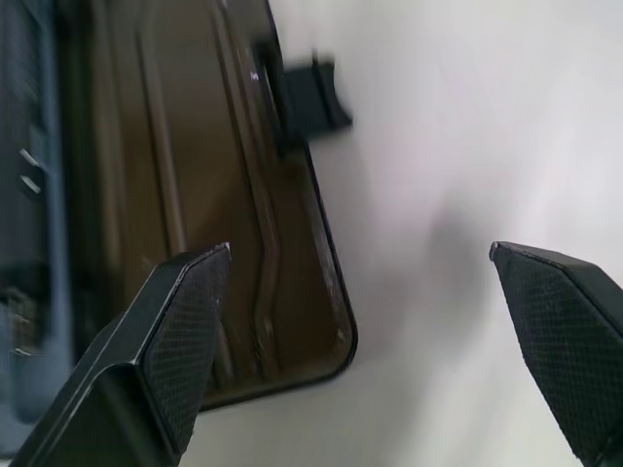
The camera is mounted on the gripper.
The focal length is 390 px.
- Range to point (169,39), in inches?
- 6.2 inches
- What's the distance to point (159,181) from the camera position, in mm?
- 138 millimeters
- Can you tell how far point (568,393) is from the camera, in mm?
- 70 millimeters
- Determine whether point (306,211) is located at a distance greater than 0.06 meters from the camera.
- yes
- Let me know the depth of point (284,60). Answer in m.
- 0.151 meters
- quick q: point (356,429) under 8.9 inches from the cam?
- yes
